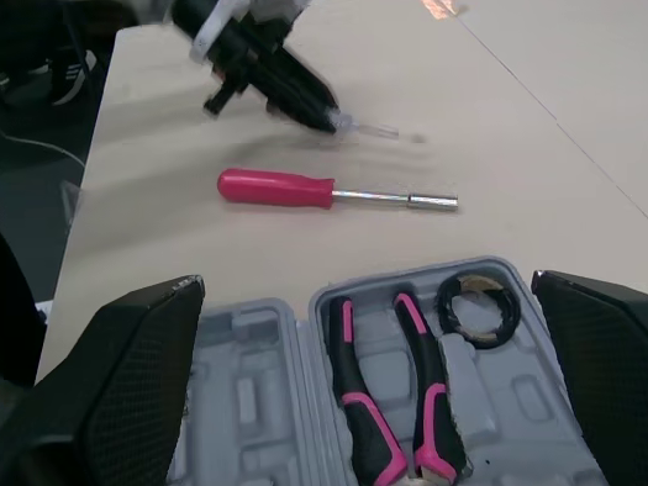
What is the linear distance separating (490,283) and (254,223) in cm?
17.1

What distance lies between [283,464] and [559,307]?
0.17 m

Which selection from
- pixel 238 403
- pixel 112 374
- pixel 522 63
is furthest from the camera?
pixel 522 63

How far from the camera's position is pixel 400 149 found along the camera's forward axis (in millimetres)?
402

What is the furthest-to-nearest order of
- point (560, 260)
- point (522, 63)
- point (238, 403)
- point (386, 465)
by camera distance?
point (522, 63) > point (560, 260) > point (238, 403) > point (386, 465)

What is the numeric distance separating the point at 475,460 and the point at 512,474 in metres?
0.02

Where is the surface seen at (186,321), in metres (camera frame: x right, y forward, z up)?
(-0.025, 0.088, -0.014)

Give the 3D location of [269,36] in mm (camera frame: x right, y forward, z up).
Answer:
(-37, 323, 139)

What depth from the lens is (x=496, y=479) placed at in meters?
0.21

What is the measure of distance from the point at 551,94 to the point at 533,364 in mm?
305

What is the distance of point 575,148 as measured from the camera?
39.2 centimetres

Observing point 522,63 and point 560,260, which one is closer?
point 560,260

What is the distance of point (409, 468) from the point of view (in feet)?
0.69

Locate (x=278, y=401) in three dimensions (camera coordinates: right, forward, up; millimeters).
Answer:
(-23, 244, -80)

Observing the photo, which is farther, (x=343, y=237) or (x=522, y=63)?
(x=522, y=63)

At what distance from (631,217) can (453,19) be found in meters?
0.35

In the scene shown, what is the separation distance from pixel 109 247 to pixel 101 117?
0.19m

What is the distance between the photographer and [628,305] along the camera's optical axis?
71 mm

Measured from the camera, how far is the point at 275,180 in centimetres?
34.0

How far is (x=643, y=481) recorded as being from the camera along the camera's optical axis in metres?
0.07

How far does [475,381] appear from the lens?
0.783 ft

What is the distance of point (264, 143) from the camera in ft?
1.37

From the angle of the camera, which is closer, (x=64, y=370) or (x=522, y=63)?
(x=64, y=370)
